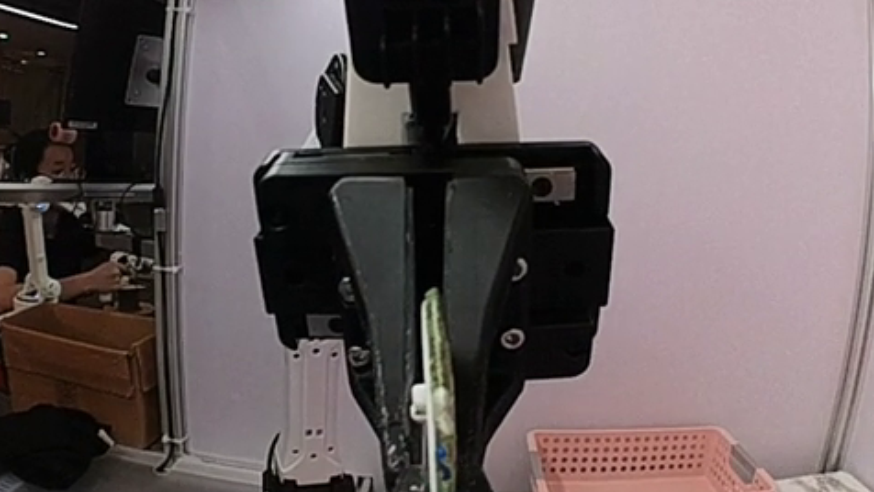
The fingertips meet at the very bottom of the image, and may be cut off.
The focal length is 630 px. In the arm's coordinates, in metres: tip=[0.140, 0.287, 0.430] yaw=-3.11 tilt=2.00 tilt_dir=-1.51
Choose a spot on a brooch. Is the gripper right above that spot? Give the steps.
Brooch: pixel (436, 419)
Where the gripper would land: (441, 490)
Gap right in the image: about -0.002 m
Gap up in the image: about -0.002 m
Image right, in the arm's axes = (cos(yaw), sin(yaw)) = (cos(-3.11), sin(-3.11)) = (-1.000, -0.032)
Image up, in the arm's axes = (-sin(yaw), cos(yaw)) = (0.032, -1.000)
Move = gap right * image right + gap up * image up = -0.002 * (-1.000, -0.032) + (-0.002) * (0.032, -1.000) = (0.002, 0.002) m
New position = tip + move = (0.140, 0.287) + (0.002, 0.002) = (0.142, 0.289) m
Distance to move = sqrt(0.002^2 + 0.002^2) = 0.003 m
Lined up (within 0.02 m)? 0.003 < 0.02, so yes
